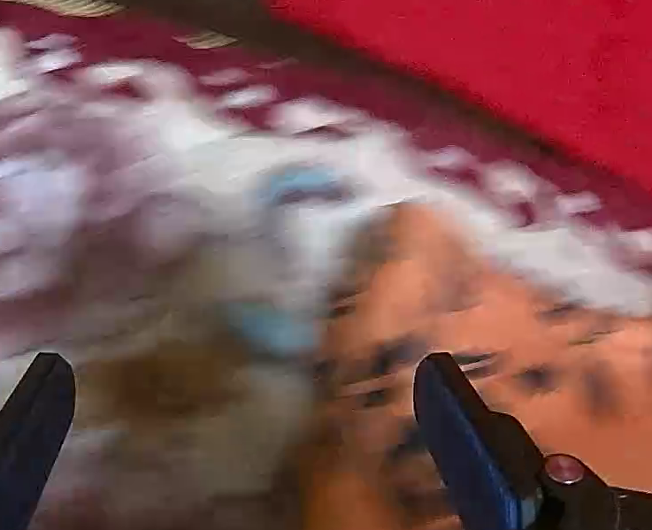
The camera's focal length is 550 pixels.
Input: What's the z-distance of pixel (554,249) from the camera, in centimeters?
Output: 27.8
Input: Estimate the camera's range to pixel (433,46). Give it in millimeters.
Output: 335
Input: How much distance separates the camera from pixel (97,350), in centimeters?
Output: 17.7
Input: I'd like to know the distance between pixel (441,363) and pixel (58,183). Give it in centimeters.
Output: 18.0
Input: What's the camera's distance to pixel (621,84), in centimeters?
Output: 35.6
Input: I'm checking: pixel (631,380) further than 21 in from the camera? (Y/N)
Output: N
